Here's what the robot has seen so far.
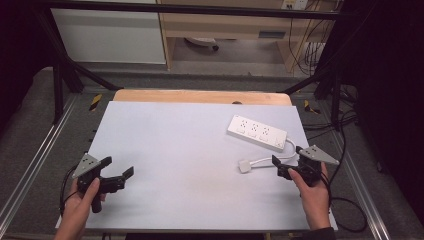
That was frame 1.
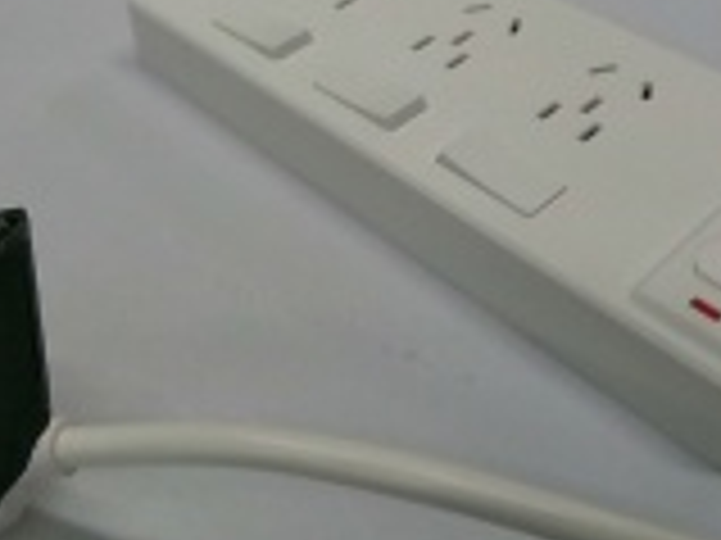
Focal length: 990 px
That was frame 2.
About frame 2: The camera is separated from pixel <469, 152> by 23 centimeters.
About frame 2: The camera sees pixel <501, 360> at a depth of 22 centimeters.
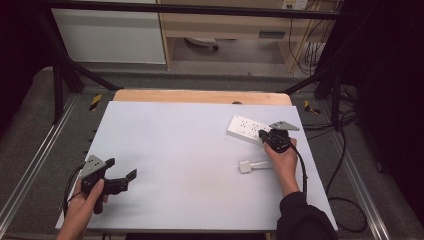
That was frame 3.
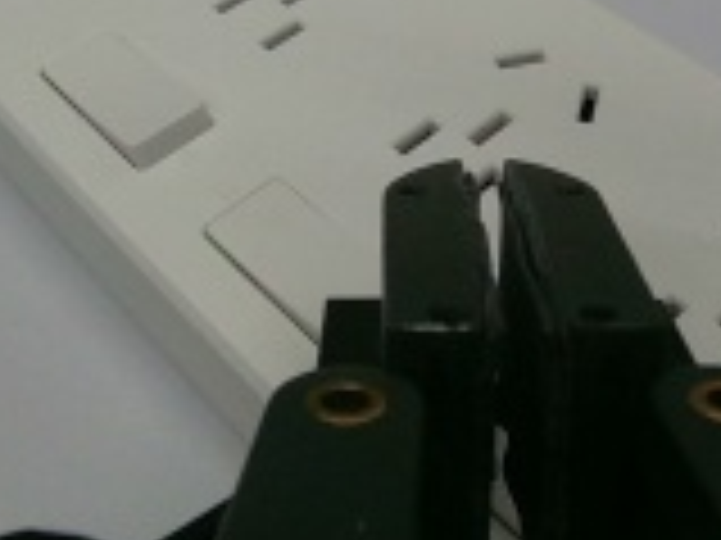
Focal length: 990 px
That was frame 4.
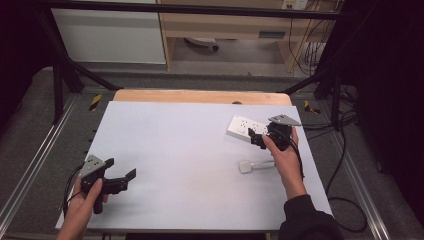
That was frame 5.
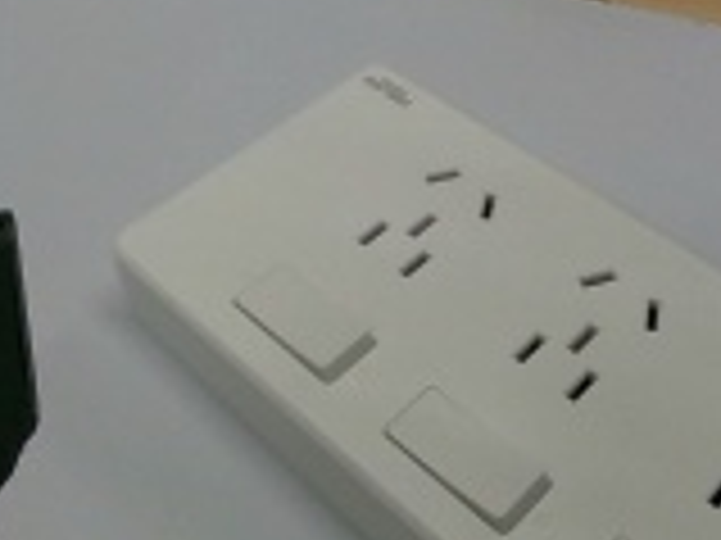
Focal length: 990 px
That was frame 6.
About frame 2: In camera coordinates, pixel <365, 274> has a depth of 24 centimeters.
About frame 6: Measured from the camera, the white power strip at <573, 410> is 19 centimeters away.
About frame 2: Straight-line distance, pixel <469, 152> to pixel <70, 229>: 11 centimeters.
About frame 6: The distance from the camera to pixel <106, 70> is 29 centimeters.
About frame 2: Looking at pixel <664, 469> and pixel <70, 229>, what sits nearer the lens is pixel <664, 469>.
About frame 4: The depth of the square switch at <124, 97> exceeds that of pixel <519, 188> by 5 centimeters.
